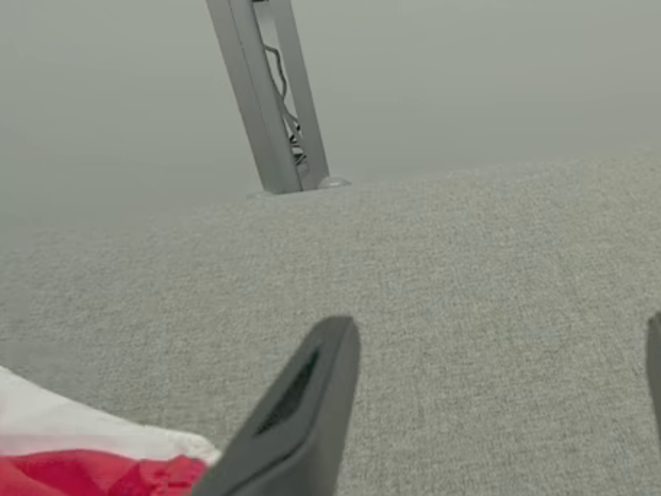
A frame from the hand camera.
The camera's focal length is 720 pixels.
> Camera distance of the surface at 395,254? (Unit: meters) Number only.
0.329
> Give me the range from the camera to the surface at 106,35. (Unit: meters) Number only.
0.684
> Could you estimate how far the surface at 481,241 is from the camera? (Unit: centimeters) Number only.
32.5
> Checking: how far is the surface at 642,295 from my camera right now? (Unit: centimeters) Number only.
26.3
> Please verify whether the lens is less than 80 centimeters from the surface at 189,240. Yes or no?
Yes.
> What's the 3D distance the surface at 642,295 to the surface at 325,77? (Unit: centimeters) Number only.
48.6
